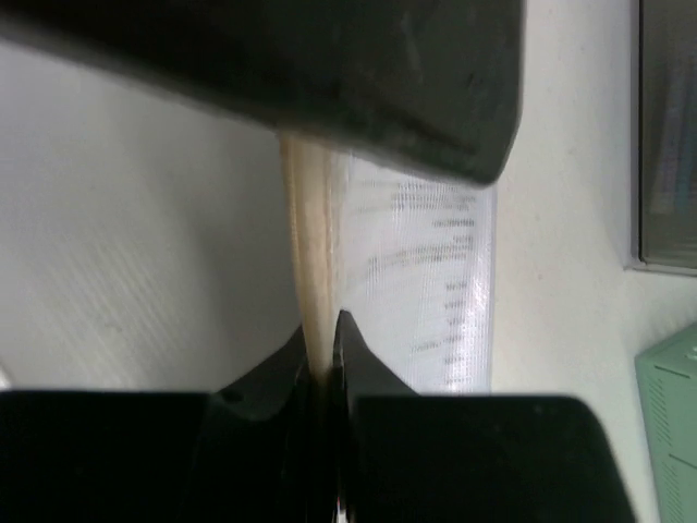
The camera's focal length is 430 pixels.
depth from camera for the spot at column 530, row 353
About 30.3 cm from the camera.
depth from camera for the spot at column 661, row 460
About 34.7 cm from the camera.
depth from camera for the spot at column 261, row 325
About 23.5 cm from the camera.
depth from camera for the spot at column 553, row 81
About 28.3 cm from the camera.
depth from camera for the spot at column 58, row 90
About 19.2 cm from the camera.
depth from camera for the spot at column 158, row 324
About 21.7 cm from the camera.
